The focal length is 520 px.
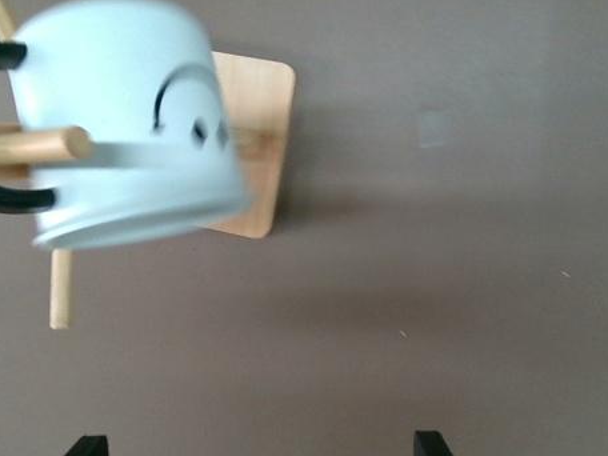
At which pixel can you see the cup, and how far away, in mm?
(127,139), 198 mm

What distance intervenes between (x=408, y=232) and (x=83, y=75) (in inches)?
13.23

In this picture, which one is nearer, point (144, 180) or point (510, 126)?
point (144, 180)

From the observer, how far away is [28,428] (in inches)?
23.15

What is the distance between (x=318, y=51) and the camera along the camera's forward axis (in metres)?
0.46

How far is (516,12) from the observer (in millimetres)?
427

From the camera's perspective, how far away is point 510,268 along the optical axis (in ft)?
1.52

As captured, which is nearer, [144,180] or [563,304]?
[144,180]

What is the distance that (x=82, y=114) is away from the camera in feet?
0.64

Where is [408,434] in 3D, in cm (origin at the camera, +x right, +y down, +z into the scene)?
(10.5, 20.7, 50.9)

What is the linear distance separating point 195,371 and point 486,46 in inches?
16.33

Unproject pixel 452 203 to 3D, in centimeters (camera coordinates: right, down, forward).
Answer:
(13.2, -2.2, 46.2)

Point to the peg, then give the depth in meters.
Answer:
(34,146), 0.160 meters

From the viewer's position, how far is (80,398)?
0.57 meters

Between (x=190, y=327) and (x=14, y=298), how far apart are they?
0.21m

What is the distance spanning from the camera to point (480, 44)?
436 millimetres

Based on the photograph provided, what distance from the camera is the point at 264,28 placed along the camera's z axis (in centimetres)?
46.2

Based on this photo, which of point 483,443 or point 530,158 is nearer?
point 530,158

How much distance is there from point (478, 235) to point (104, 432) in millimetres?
456
